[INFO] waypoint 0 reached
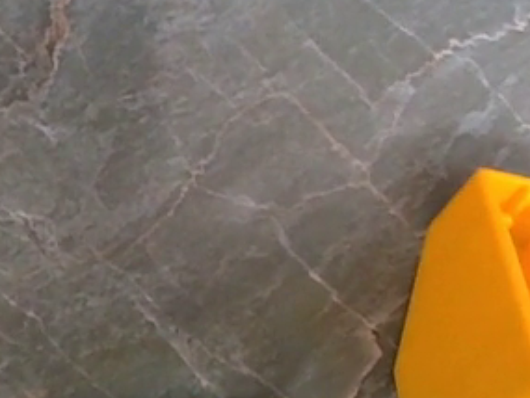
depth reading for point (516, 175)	10.2 centimeters.
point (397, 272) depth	10.9 centimeters.
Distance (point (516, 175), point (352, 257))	2.4 centimeters.
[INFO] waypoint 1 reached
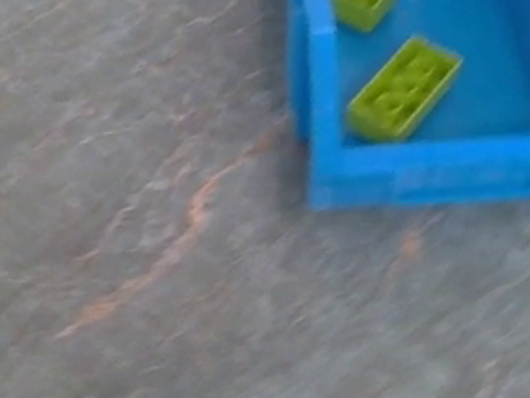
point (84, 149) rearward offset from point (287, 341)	6.0 centimeters.
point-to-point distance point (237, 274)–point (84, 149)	12.0 centimeters.
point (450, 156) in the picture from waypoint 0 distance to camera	10.8 centimeters.
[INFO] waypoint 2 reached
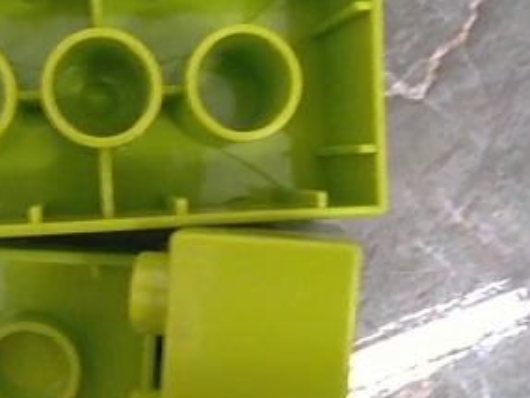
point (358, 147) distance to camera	9.0 centimeters.
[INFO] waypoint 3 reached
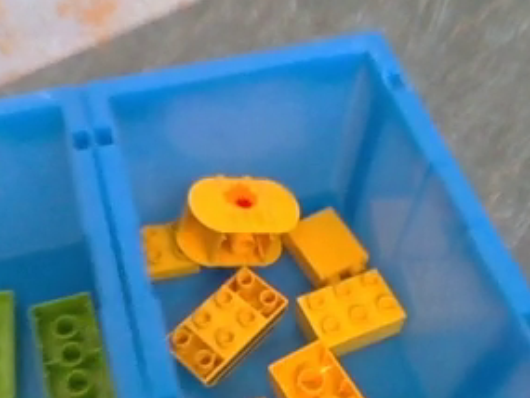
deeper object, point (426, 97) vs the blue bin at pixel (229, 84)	Point (426, 97).
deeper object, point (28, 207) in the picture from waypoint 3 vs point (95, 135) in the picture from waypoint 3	Point (28, 207) in the picture from waypoint 3.
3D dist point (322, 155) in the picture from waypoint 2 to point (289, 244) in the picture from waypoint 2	3.0 centimeters.
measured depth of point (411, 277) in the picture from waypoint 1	37.8 centimeters.
